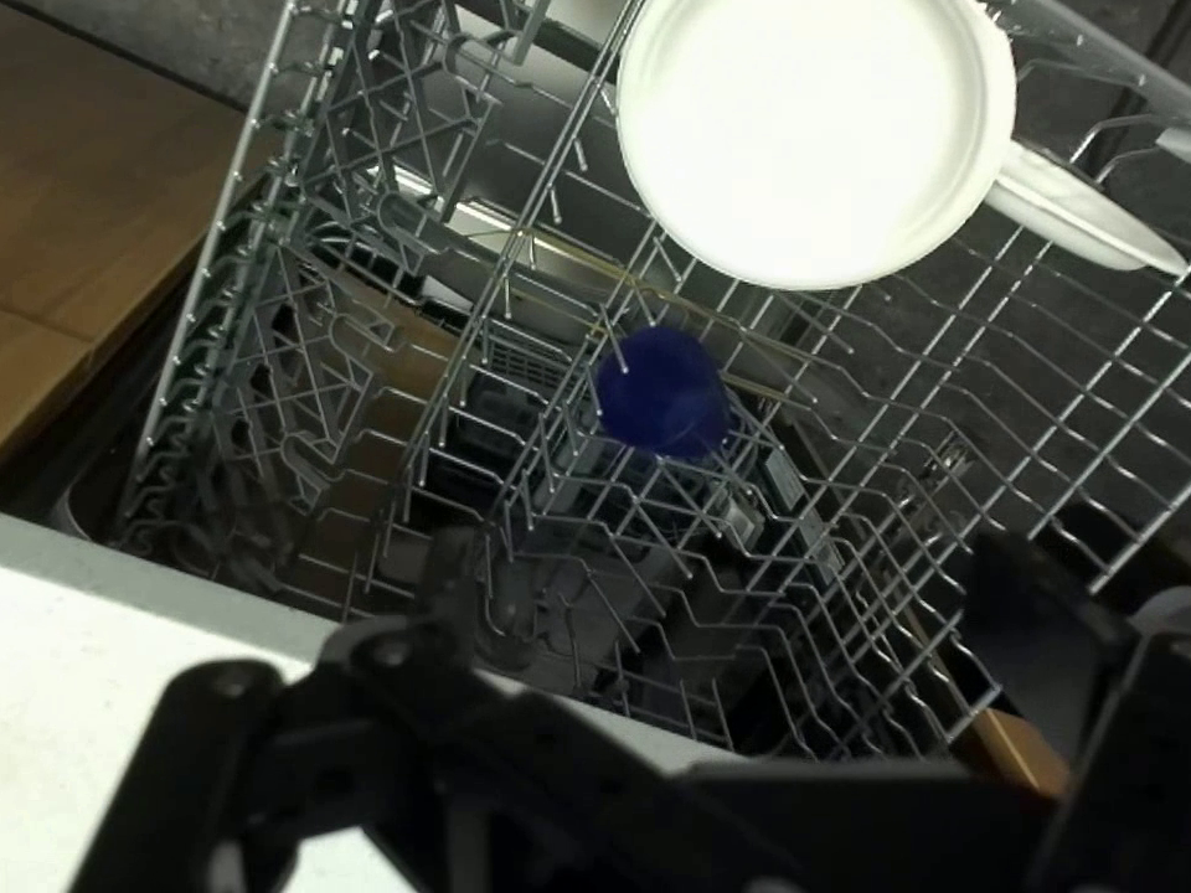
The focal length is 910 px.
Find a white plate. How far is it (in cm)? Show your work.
Position in the image: (816, 109)
Endpoints: (620, 144), (1006, 144)
Apparent size = 1006 - 620 = 386 px
Physical size ≈ 17.6 cm
Depth = focal length × physical size / apparent size = 910 × 17.6 / 386 = 41.5 cm
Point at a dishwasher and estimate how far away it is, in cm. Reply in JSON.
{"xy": [1010, 388], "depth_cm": 61.3}
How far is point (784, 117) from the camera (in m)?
0.436
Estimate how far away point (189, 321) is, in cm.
42.4
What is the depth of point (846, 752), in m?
0.645
